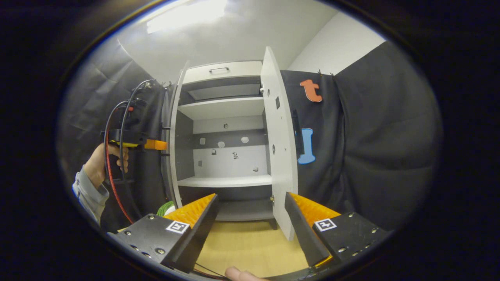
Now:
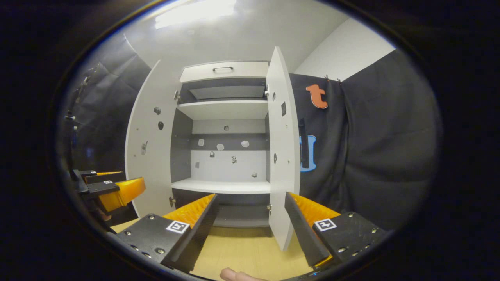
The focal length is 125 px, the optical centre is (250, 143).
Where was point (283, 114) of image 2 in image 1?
[277, 108]
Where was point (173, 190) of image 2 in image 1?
[179, 188]
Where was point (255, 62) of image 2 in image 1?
[248, 61]
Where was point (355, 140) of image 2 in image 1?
[352, 131]
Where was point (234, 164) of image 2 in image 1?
[235, 160]
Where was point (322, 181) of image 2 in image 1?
[323, 172]
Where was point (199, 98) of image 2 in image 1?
[198, 99]
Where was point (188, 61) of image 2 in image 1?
[184, 64]
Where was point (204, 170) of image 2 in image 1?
[206, 168]
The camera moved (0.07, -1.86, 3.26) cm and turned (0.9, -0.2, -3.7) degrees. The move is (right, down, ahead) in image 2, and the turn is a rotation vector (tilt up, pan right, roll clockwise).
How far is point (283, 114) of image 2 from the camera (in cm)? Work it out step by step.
In image 1: (277, 108)
Lens distortion: too large to triangulate
Depth ~ 32.5 cm
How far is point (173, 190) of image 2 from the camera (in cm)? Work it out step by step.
In image 1: (179, 188)
Lens distortion: too large to triangulate
Depth ~ 48.8 cm
